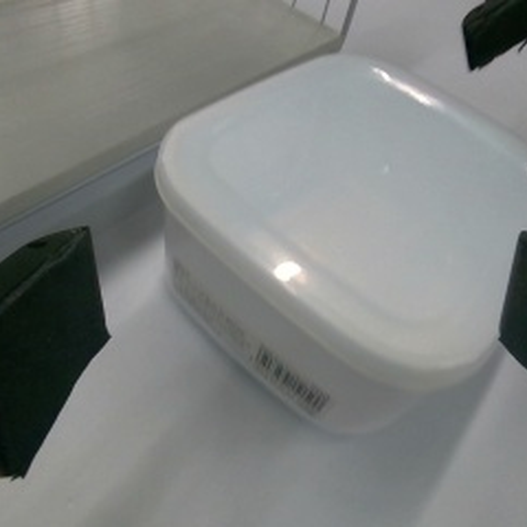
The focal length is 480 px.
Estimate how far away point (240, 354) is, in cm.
16.5
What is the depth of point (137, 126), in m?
0.217
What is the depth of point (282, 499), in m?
0.148
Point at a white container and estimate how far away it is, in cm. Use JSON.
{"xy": [343, 279], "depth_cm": 12.3}
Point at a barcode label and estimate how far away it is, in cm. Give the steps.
Location: (299, 389)
Edges: (255, 357), (323, 407)
Size in pixels = √((323 − 255)² + (407 − 357)²) = 84 px
Physical size ≈ 2.6 cm
Depth = focal length × physical size / size in pixels = 480 × 2.6 / 84 = 14.9 cm
